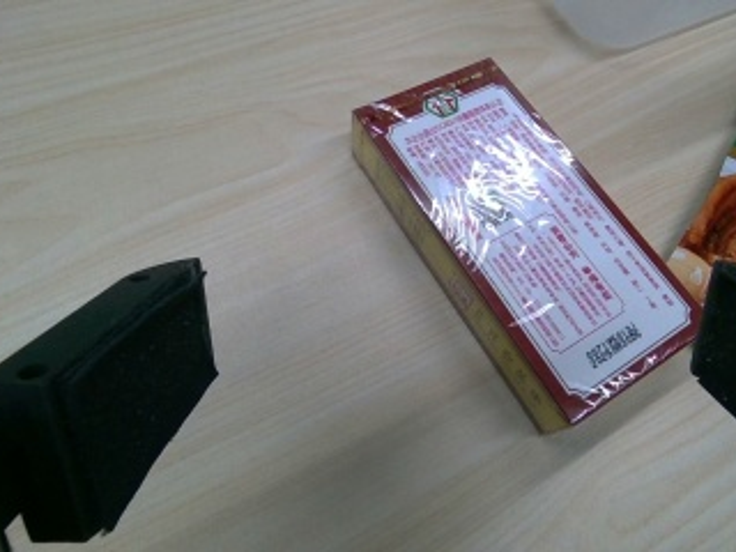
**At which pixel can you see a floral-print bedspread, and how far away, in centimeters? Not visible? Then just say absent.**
absent

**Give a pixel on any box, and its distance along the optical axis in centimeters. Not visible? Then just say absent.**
[527, 231], 15.1 centimetres

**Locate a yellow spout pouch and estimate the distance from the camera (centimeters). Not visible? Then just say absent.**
absent

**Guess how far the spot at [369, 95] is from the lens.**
Around 20.1 centimetres

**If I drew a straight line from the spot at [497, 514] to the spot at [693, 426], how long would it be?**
Around 7.0 centimetres

